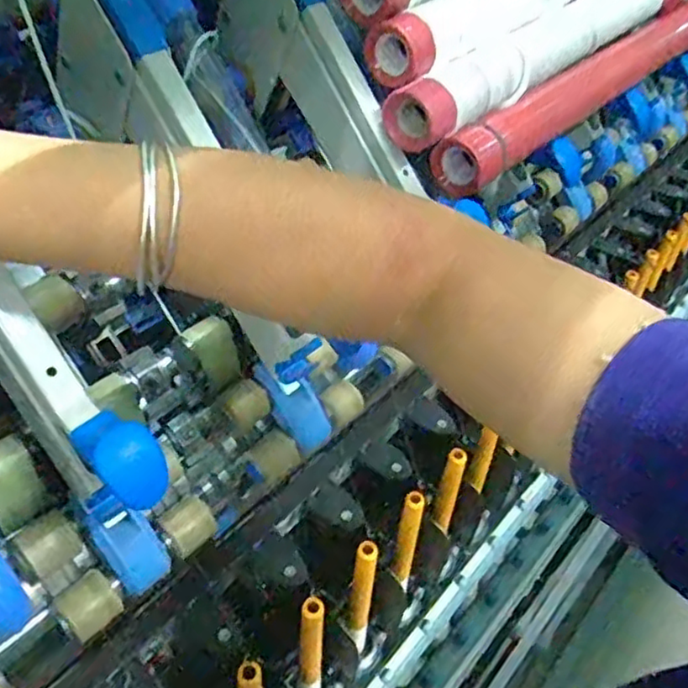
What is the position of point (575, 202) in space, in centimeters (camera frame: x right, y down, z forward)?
(24.1, -14.8, 69.2)

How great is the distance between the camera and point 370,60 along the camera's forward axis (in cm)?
47.7

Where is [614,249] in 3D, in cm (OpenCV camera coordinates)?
(36.8, -12.9, 90.9)

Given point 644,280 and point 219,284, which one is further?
point 644,280

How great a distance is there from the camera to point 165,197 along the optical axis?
0.275m

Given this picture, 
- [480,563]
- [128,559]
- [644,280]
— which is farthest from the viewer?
[644,280]

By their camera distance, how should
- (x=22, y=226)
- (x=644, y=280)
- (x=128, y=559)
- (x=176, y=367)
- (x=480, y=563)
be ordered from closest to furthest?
(x=22, y=226) → (x=128, y=559) → (x=176, y=367) → (x=480, y=563) → (x=644, y=280)

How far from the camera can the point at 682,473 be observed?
0.244 meters

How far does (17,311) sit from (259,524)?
0.315 metres

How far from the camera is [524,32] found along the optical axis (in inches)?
22.65

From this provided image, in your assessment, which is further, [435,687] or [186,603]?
[435,687]

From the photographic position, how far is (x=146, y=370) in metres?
0.438

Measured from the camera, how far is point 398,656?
2.370ft

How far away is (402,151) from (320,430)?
20.9 centimetres

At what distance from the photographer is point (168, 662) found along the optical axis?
52.9cm

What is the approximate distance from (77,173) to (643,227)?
2.775ft

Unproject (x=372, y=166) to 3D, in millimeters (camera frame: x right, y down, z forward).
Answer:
(21, -130, 488)

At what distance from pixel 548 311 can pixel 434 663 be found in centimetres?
68.9

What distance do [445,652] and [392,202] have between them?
71.3cm

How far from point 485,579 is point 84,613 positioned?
57.9 centimetres

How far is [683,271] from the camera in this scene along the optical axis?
3.722 ft

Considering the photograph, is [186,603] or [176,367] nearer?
[176,367]

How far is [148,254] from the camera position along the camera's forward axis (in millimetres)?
282
